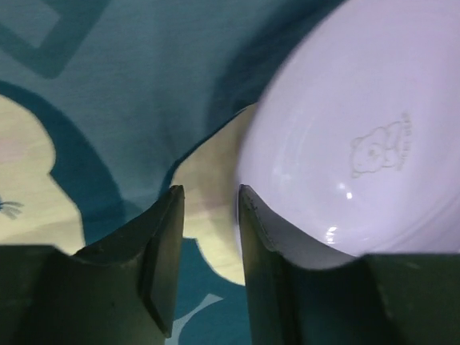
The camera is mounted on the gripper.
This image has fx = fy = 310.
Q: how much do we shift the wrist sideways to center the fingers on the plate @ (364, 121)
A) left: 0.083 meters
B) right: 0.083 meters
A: B
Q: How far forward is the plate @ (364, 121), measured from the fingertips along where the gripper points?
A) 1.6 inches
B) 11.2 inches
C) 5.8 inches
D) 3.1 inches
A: A
